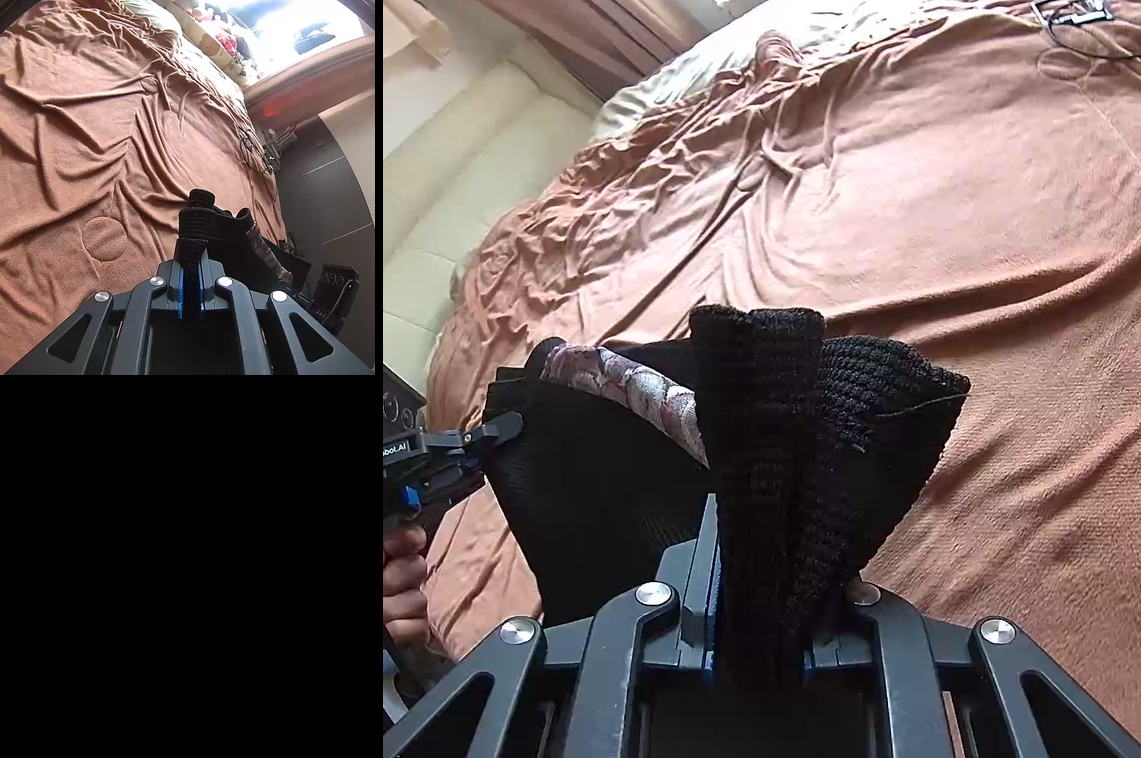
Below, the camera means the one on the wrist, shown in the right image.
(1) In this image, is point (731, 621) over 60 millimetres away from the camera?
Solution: Yes.
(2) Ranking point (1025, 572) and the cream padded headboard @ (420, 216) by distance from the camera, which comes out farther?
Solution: The cream padded headboard @ (420, 216) is deeper.
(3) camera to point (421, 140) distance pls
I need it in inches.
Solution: Roughly 40 inches from the viewpoint.
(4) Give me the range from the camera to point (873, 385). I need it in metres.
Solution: I'd estimate 0.07 metres.
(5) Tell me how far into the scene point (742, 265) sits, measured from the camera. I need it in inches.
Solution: I'd estimate 14 inches.
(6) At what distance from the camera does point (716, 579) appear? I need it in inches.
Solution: Roughly 3 inches.
